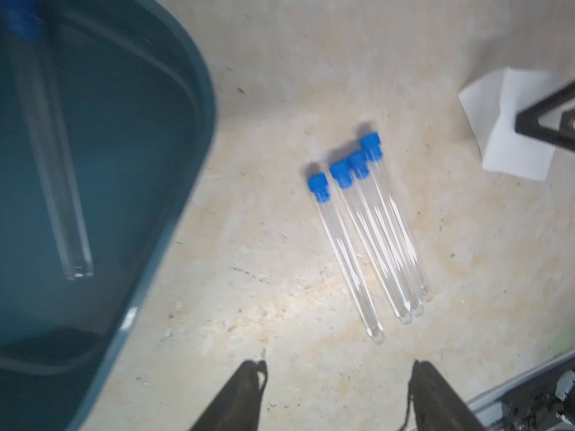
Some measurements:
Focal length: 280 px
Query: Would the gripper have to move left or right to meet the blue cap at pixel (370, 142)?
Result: For the blue cap at pixel (370, 142), it's right.
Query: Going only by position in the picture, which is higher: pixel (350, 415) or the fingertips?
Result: The fingertips are higher in the picture.
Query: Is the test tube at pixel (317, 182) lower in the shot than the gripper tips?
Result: No.
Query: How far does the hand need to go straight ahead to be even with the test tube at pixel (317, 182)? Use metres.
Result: 0.146 m from the fingertips.
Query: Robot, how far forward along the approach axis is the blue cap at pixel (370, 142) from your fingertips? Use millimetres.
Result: About 165 mm, forward only.
